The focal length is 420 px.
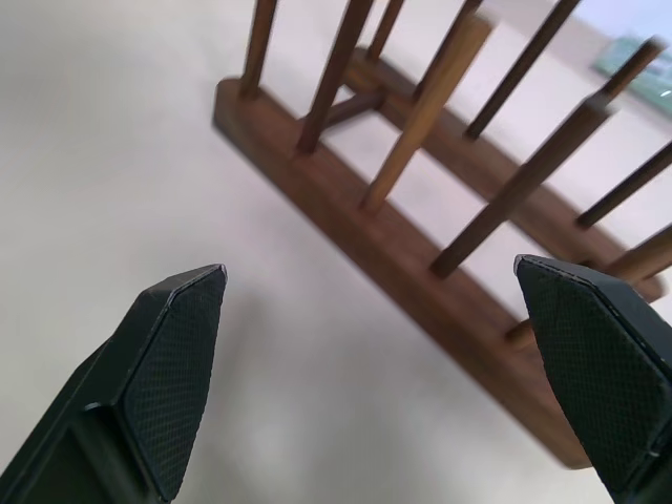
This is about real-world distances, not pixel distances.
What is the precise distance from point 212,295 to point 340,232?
0.089 meters

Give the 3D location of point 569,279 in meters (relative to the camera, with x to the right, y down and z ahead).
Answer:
(0.046, 0.006, 0.080)

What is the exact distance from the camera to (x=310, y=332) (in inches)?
5.87

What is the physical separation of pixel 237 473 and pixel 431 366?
0.261 feet

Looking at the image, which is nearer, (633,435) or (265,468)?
(633,435)

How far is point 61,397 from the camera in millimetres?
57

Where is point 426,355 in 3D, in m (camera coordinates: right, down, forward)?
(0.037, 0.040, 0.161)

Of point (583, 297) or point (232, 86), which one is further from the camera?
point (232, 86)

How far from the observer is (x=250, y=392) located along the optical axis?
0.128 meters

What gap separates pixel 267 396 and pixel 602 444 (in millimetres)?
89

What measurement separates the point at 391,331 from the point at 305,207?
6.5cm

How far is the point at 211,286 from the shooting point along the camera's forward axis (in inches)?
3.67

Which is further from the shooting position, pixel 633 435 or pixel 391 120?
pixel 391 120

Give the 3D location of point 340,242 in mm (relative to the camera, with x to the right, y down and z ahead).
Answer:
(4, -4, 177)

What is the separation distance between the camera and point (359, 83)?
0.249 meters

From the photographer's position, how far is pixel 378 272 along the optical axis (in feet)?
0.560

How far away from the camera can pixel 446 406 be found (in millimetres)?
149

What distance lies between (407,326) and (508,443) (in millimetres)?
54

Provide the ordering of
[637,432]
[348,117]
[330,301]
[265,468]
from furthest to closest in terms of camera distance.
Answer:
[348,117]
[330,301]
[265,468]
[637,432]

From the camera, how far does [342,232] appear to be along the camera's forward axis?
17.5cm

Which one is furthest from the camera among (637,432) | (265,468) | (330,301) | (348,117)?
(348,117)

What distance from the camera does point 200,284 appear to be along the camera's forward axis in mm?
86
